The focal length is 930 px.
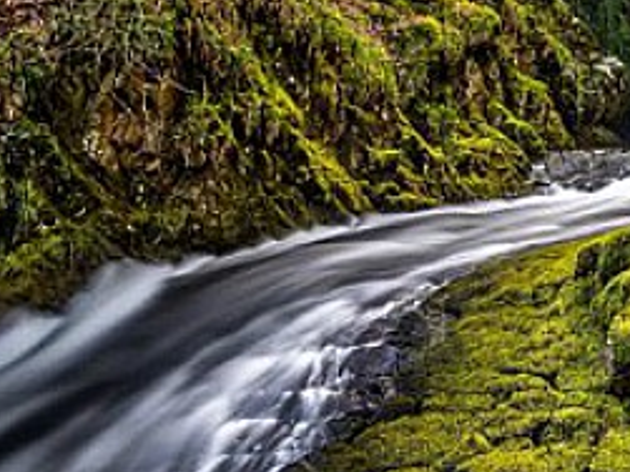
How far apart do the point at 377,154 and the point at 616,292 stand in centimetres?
457

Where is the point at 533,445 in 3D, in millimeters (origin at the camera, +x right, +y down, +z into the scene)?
(916, 883, 3825)

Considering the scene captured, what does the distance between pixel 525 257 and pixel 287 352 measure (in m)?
1.71

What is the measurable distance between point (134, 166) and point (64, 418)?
6.72 feet

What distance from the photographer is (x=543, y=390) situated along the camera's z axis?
420cm

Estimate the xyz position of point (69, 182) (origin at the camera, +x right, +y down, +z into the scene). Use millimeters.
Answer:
(-1509, -354, 6385)

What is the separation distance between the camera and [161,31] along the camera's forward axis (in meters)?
6.78

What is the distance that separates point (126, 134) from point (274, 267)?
134cm

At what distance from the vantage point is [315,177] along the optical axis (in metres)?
8.01

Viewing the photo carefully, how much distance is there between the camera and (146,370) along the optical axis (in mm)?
5604

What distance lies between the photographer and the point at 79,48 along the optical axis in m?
6.41

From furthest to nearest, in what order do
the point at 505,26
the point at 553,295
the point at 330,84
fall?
1. the point at 505,26
2. the point at 330,84
3. the point at 553,295

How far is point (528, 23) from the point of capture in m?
12.7

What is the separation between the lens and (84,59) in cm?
646

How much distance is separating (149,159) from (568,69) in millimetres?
7731

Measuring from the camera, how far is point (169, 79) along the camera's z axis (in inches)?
272

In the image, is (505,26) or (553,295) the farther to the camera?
(505,26)

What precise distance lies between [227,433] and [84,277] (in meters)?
1.85

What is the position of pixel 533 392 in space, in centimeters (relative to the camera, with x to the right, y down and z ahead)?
(101, 73, 422)

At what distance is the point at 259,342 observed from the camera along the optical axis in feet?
18.6

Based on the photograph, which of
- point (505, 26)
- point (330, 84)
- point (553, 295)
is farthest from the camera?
point (505, 26)

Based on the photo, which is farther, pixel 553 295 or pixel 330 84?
pixel 330 84
